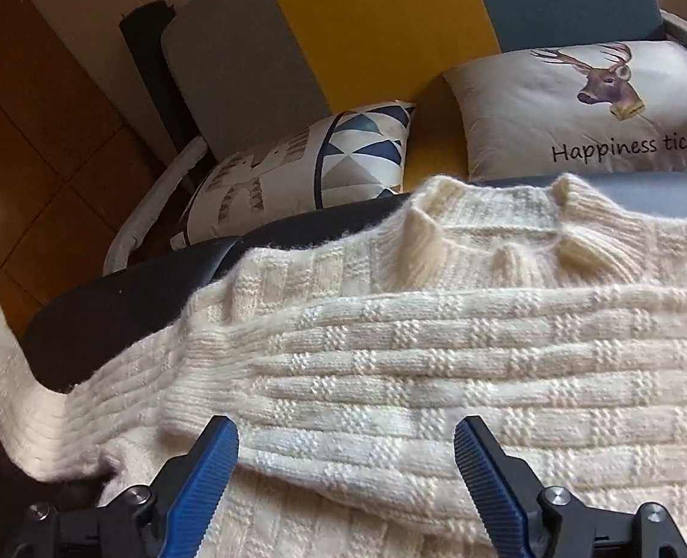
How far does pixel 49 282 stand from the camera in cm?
89.3

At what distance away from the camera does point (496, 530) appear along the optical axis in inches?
2.69

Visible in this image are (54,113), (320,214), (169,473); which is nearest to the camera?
(169,473)

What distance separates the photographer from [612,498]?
0.292 feet

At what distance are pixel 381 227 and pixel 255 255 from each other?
0.292 ft

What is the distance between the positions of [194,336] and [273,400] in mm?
89

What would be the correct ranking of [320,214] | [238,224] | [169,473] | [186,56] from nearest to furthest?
[169,473], [320,214], [238,224], [186,56]

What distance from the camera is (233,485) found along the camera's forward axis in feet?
0.552

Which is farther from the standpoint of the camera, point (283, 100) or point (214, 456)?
point (283, 100)

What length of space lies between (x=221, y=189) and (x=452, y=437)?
67.1 centimetres

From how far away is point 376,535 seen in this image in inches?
4.98

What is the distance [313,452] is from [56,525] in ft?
0.388

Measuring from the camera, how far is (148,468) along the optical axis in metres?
0.189

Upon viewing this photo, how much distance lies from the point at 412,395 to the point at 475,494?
69 millimetres

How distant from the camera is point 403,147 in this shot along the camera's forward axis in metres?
0.622

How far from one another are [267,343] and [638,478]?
19.6 centimetres

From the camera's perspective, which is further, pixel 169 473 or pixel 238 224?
pixel 238 224

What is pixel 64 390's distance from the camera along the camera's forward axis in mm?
362

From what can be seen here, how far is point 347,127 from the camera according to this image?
0.613 metres

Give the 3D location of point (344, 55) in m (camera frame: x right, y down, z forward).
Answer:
(0.002, -0.454, 0.656)

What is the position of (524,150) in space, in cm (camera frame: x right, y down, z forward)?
(24.4, -18.1, 44.3)

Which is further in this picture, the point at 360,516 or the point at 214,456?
the point at 360,516

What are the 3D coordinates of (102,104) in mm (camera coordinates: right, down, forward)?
(-919, -702, 1098)
